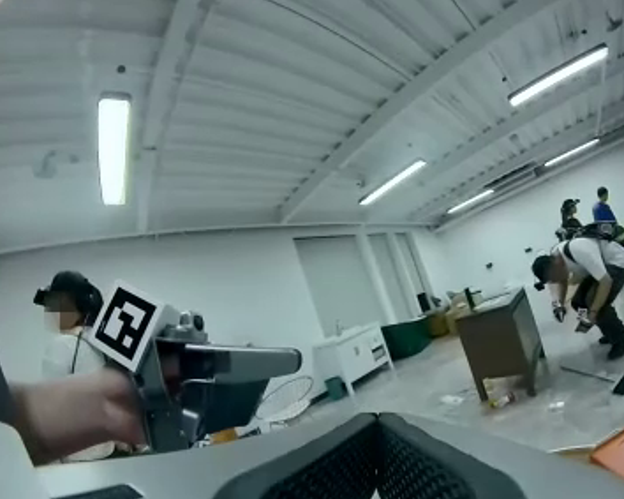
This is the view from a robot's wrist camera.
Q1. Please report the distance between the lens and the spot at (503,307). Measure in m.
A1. I'd estimate 1.568 m.

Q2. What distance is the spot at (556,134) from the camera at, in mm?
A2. Depth: 3618 mm.

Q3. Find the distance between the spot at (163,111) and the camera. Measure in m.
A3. Roughly 1.763 m.

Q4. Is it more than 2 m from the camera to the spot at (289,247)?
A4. Yep

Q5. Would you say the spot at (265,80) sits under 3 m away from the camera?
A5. Yep

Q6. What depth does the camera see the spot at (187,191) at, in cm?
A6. Around 316.2 cm.

